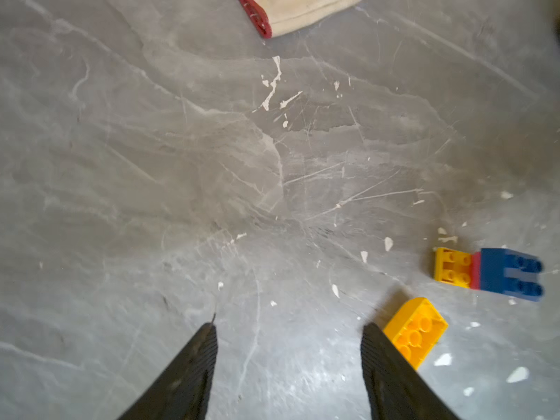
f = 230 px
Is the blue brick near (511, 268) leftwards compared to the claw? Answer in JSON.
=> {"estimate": false}
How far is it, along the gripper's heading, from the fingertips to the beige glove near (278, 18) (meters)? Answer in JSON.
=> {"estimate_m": 0.235}
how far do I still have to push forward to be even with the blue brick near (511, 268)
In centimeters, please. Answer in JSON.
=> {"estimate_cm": 7.9}
